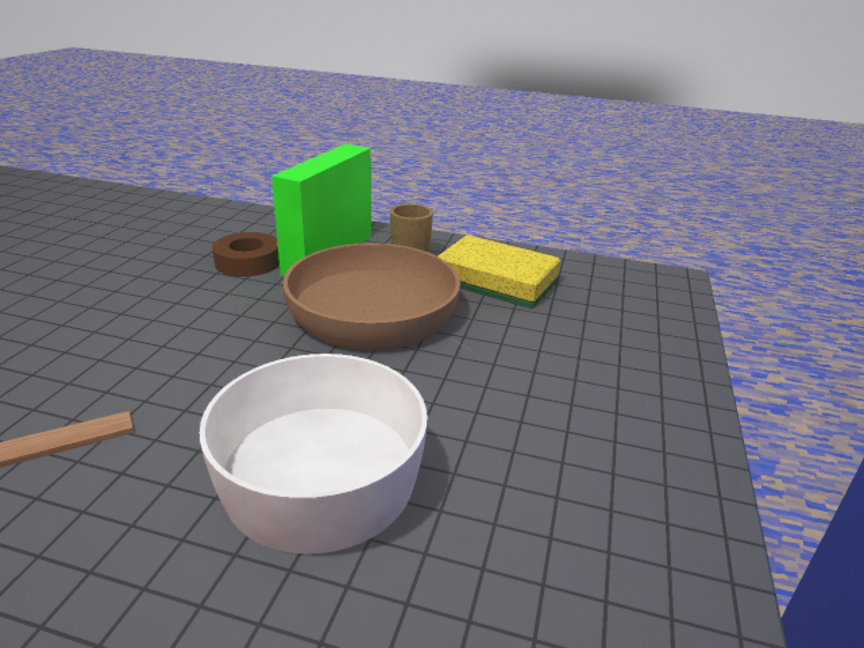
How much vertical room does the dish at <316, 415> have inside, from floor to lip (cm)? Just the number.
3.9
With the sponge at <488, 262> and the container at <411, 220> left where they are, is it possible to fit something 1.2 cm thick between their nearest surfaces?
yep
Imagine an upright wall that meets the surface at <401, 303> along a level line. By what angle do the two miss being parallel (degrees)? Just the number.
90
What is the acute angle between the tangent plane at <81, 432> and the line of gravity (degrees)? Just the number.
89
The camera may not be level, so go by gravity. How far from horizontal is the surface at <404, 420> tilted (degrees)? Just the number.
82
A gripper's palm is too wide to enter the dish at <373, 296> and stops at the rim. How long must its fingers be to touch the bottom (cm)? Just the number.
2.4
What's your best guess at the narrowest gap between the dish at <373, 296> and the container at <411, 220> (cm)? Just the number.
1.9
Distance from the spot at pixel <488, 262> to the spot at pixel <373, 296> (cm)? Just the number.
11.2
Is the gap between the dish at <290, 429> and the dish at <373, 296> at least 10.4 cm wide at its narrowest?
nope
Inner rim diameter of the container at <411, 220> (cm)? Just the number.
3.5
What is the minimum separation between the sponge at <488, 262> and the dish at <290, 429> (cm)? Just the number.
20.3
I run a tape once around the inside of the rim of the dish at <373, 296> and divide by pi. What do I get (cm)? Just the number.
14.0
